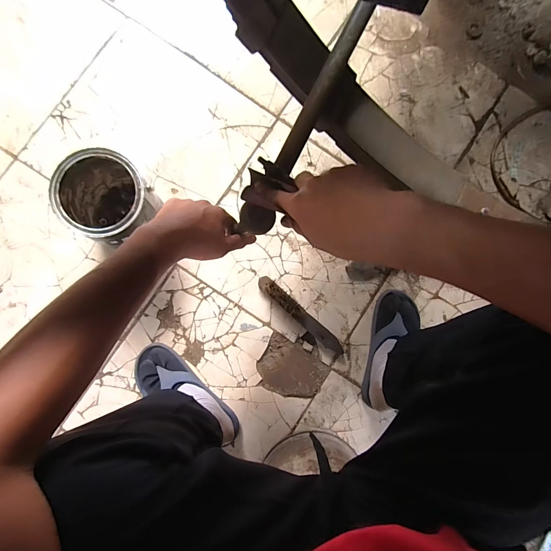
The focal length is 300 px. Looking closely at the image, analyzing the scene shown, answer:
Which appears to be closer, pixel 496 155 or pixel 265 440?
pixel 265 440

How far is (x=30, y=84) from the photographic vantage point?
67.8 cm

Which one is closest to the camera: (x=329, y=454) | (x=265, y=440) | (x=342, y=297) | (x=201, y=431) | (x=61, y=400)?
(x=61, y=400)

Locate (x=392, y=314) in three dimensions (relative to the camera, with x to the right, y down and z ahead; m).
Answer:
(0.245, 0.087, 0.628)

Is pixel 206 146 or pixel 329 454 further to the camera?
pixel 206 146

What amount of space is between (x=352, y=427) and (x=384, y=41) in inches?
34.52

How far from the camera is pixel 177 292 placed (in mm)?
654

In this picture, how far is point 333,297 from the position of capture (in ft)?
2.218

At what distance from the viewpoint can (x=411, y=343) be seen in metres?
0.497

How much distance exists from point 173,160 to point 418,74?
1.961 ft

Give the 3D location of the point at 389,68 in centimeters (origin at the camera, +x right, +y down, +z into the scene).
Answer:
(26.5, -46.9, 75.1)

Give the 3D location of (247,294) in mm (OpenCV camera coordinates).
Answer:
(-59, 48, 663)

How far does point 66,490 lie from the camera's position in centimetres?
17.8

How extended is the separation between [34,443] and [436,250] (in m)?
0.284

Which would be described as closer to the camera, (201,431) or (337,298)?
(201,431)

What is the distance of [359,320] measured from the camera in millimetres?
665

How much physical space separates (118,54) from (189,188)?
328mm

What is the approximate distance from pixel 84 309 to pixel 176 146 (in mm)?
562

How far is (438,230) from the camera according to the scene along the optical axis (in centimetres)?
20.9

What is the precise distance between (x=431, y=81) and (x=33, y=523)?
0.968 m

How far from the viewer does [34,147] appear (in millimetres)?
671

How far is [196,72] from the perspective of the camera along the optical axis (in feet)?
2.361

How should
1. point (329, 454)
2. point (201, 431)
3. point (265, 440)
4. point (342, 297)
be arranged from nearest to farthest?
point (201, 431), point (329, 454), point (265, 440), point (342, 297)
